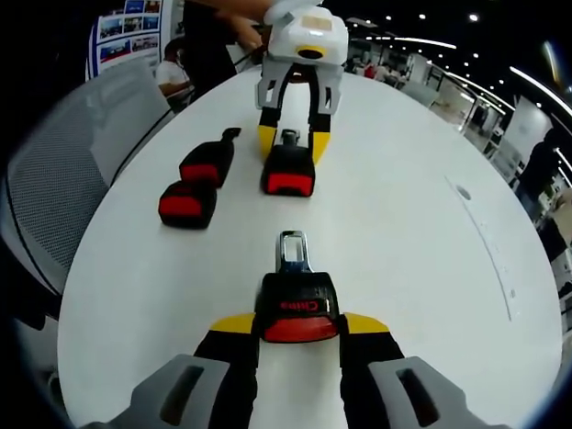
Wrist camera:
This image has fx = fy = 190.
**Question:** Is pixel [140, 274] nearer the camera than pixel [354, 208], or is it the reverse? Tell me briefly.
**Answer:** Pixel [140, 274].

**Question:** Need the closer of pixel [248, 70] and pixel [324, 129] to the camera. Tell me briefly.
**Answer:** It's pixel [324, 129].

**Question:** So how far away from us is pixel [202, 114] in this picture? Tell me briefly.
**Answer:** It's 0.370 metres away.

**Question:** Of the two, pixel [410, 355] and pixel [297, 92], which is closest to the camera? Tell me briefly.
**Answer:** Pixel [410, 355] is closer.

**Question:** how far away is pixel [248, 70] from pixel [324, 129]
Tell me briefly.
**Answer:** Straight line: 1.009 metres.

